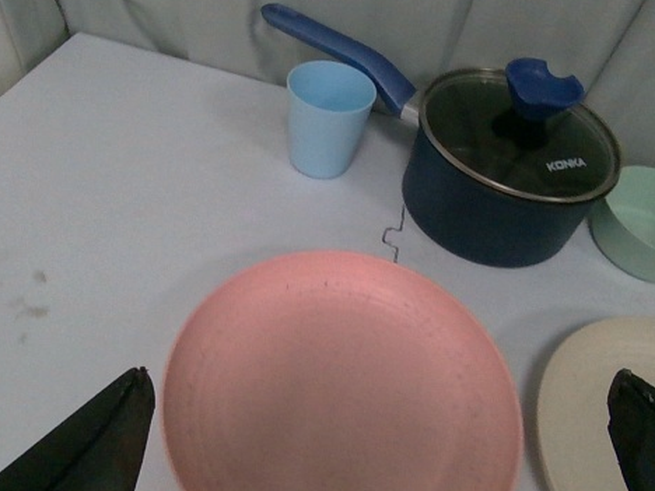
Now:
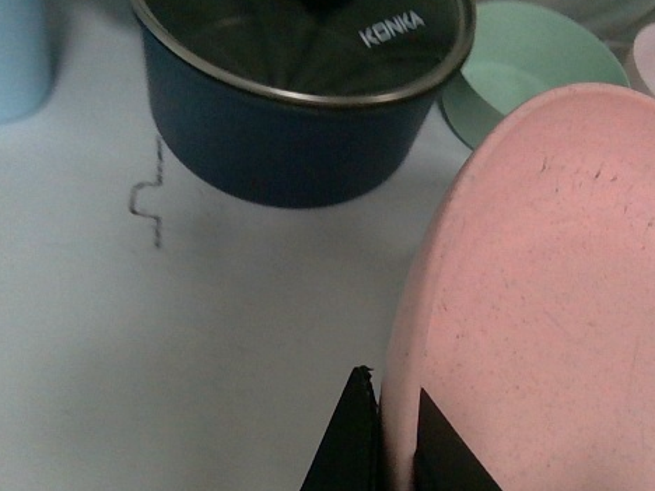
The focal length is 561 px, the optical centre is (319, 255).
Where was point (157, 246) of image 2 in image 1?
[395, 262]
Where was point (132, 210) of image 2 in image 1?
[383, 240]
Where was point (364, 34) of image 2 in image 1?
[549, 164]
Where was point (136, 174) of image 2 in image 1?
[388, 222]
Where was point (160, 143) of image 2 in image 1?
[404, 209]
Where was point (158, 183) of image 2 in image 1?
[400, 230]
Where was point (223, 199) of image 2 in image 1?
[436, 247]
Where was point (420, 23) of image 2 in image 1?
[584, 164]
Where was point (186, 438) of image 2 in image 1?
[397, 362]
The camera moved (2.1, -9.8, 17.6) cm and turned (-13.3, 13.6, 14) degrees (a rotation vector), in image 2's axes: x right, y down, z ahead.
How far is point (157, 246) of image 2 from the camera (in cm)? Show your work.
Same point in image 1: (395, 262)
Lens distortion: small
Corrected for the turn = (395, 262) rotated by (13.3, -13.6, -14) degrees = (245, 128)
Disparity in y = 128 - 246 = -118 px
Pixels from centre = 128 - 255 = -127 px
Depth = (focal length * move down - pixels from centre * move ahead) / disparity = (561 * (-9.8) - (-127) * 17.6) / (-118) = (-5497.8 - (-2235.2)) / (-118) = -3262.6 / (-118) = 27.6 cm
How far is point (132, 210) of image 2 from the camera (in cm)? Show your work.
Same point in image 1: (383, 240)
Lens distortion: small
Corrected for the turn = (383, 240) rotated by (13.3, -13.6, -14) degrees = (228, 108)
Disparity in y = 108 - 210 = -102 px
Pixels from centre = 108 - 255 = -147 px
Depth = (focal length * move down - pixels from centre * move ahead) / disparity = (561 * (-9.8) - (-147) * 17.6) / (-102) = (-5497.8 - (-2587.2)) / (-102) = -2910.6 / (-102) = 28.5 cm
